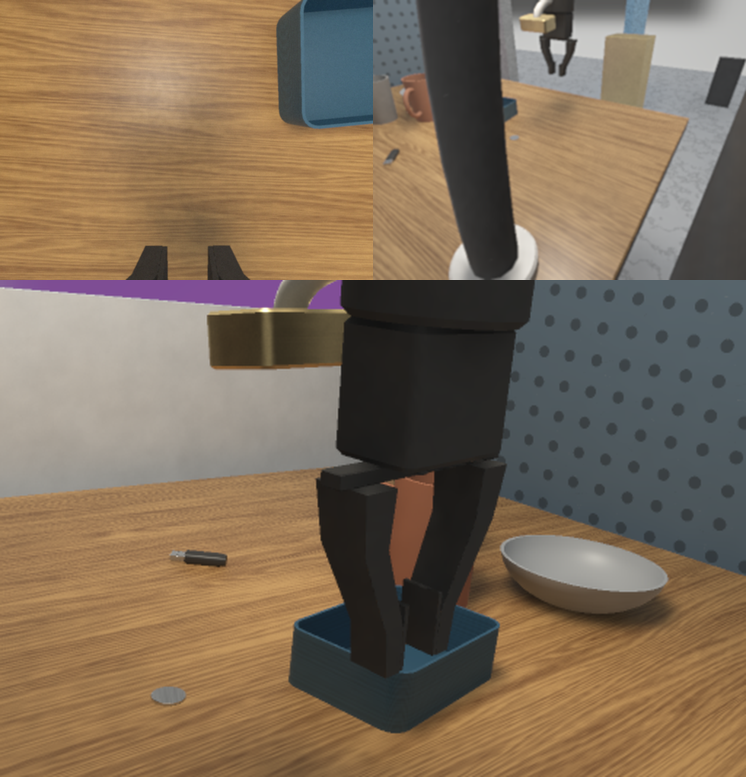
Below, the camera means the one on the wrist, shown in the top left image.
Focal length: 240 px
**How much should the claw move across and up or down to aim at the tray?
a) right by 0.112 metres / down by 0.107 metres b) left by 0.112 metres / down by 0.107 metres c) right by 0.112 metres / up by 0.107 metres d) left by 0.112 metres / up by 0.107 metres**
c

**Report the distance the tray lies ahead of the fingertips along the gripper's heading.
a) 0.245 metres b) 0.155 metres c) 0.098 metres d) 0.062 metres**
c

